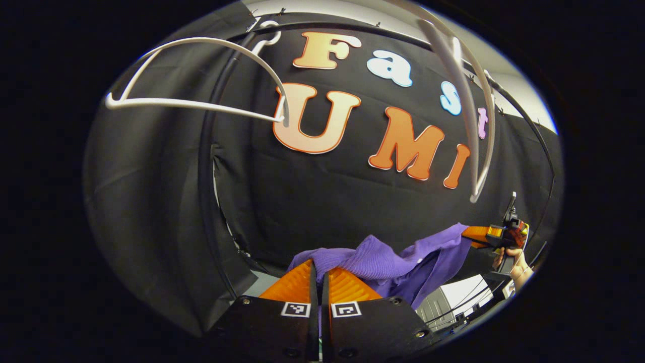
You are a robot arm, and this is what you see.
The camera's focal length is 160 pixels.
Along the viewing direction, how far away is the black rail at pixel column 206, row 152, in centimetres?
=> 51.9 centimetres
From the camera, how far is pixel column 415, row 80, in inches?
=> 19.7 inches
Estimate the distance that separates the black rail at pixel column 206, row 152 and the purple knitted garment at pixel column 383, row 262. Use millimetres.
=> 693 millimetres
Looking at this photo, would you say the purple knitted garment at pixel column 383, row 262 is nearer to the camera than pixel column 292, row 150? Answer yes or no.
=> Yes
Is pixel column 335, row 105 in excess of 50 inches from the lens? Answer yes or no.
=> No
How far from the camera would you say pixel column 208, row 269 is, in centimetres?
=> 53.8 centimetres
